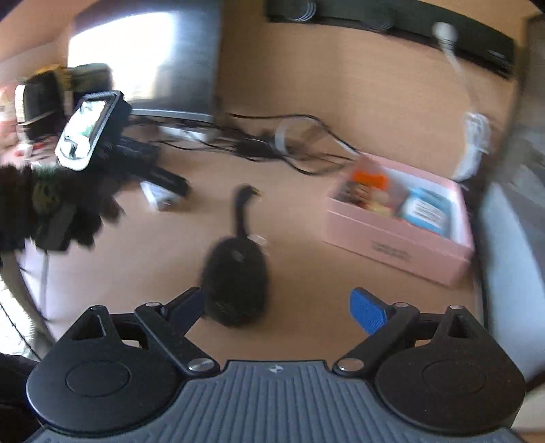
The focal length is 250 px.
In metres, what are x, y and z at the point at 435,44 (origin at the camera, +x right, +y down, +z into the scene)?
(0.275, -0.325, 0.284)

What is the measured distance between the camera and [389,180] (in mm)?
427

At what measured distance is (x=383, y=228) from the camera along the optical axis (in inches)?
11.10

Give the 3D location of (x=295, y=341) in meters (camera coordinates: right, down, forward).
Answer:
(0.018, 0.106, 0.230)

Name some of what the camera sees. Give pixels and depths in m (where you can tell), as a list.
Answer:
- adapter [157,199]: 0.370 m
- pink box [402,239]: 0.275 m
- black plush toy [237,283]

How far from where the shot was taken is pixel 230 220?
0.37m

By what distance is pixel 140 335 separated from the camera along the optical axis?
7.5 centimetres

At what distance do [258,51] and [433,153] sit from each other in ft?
1.40

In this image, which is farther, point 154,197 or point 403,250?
point 154,197

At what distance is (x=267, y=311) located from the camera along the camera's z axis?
0.26m

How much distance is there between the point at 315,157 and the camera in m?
0.54

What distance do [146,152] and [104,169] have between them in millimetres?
294

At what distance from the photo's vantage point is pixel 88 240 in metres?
0.22

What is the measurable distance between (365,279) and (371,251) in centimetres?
3.8

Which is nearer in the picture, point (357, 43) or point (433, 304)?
point (433, 304)

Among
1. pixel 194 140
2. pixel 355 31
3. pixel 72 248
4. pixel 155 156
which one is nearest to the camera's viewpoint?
pixel 72 248

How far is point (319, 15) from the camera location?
349mm

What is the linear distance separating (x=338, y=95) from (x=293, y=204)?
24.9cm
